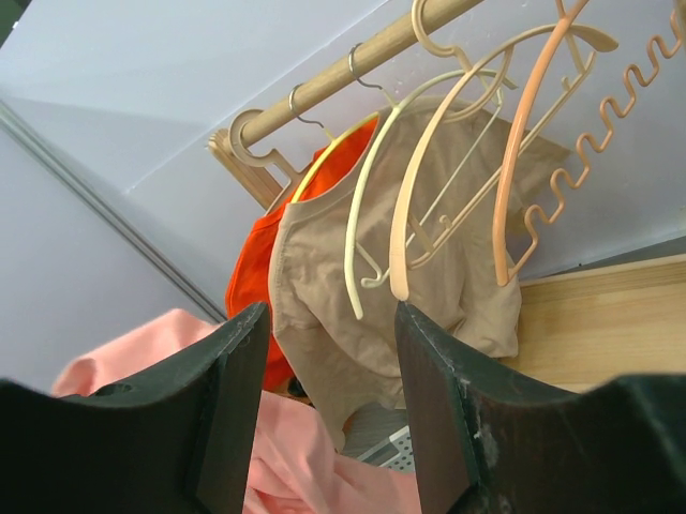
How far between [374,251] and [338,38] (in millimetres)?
356

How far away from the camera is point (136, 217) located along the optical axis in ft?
3.361

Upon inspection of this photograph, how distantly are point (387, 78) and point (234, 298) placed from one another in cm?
42.9

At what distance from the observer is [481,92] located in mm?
668

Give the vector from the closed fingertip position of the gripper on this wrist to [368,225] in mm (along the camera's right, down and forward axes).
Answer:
(44, -67, 421)

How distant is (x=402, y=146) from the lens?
1.859ft

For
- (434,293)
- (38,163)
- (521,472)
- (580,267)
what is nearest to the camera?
(521,472)

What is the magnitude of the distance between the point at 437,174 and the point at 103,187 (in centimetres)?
79.8

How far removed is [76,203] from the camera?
98.0cm

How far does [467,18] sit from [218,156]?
1.359 ft

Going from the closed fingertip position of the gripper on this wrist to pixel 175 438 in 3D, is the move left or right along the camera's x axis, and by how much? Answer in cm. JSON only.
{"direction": "left", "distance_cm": 2.3}

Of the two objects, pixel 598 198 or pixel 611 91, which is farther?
pixel 598 198

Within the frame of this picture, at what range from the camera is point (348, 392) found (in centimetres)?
58.9

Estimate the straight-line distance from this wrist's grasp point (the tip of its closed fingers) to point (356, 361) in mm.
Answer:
430

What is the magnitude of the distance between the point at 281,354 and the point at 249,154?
29.7 centimetres

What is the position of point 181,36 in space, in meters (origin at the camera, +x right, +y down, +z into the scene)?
(-0.267, -0.387, 0.717)

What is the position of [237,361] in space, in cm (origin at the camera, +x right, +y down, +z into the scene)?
(-2.4, 2.4, 10.3)

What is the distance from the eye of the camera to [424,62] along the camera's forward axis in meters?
0.658

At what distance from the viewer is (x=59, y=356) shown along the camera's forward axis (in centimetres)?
85.9

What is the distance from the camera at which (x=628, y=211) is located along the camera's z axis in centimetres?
73.8

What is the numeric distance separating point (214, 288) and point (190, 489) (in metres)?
1.105

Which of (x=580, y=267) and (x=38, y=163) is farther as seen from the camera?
(x=38, y=163)

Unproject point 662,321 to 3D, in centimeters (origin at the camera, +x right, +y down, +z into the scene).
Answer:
(48.4, 8.9, 61.8)

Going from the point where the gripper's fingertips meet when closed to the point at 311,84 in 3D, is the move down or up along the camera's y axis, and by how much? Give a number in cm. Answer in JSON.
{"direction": "up", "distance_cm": 22.3}

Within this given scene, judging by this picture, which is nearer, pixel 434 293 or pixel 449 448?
pixel 449 448

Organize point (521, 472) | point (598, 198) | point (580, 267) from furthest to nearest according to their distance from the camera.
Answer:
1. point (580, 267)
2. point (598, 198)
3. point (521, 472)

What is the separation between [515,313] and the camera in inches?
24.81
